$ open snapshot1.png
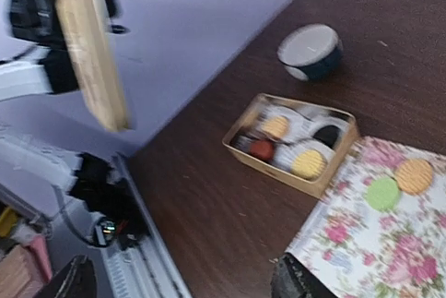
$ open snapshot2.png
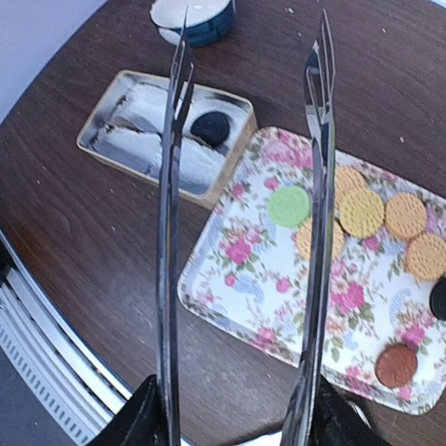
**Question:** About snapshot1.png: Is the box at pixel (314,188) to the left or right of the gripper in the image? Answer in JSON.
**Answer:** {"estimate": "right"}

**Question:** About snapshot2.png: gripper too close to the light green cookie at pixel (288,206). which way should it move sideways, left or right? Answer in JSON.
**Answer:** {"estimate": "left"}

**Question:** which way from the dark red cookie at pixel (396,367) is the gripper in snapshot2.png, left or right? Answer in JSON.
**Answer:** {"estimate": "left"}

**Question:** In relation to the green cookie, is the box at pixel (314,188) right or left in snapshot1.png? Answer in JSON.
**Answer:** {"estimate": "left"}

